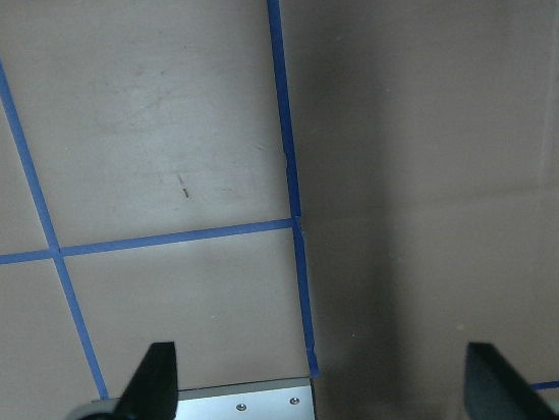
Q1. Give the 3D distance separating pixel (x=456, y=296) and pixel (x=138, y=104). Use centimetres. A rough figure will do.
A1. 37

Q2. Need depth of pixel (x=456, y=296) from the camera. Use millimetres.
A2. 502

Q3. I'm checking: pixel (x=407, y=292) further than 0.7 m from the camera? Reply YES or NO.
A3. NO

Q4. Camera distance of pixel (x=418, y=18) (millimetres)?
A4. 397

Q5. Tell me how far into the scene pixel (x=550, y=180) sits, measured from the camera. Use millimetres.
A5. 457

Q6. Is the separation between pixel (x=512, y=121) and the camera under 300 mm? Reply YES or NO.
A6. NO

